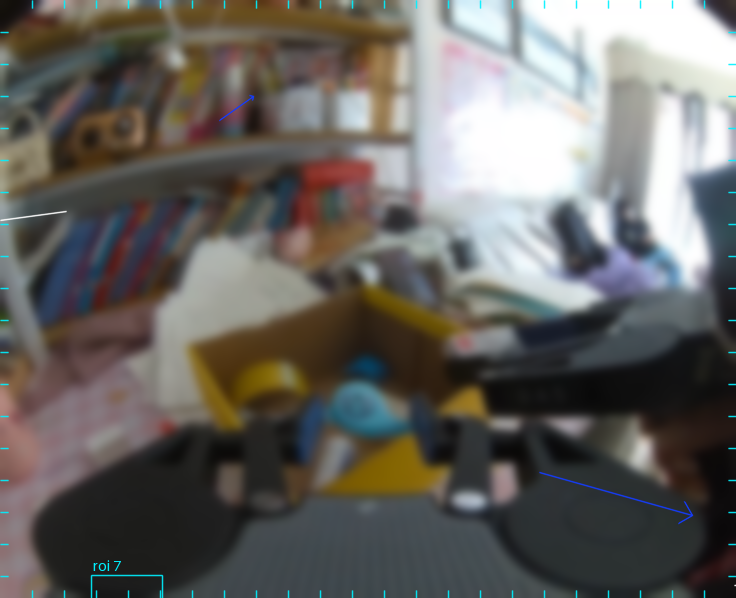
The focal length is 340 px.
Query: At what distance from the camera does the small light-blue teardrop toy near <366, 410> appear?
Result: roughly 5.8 inches
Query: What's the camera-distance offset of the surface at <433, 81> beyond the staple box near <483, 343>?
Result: roughly 34.5 inches
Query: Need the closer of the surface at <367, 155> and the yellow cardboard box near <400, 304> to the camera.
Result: the yellow cardboard box near <400, 304>
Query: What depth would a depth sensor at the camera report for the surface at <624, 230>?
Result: roughly 89.7 inches
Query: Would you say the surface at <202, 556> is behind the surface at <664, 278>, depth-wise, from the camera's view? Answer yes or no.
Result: no
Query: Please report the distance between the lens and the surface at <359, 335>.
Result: roughly 18.3 inches
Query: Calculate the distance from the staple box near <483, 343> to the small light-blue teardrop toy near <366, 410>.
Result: roughly 4.2 inches
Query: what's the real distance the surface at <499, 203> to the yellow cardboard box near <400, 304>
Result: roughly 47.7 inches
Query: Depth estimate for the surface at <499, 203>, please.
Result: roughly 54.1 inches
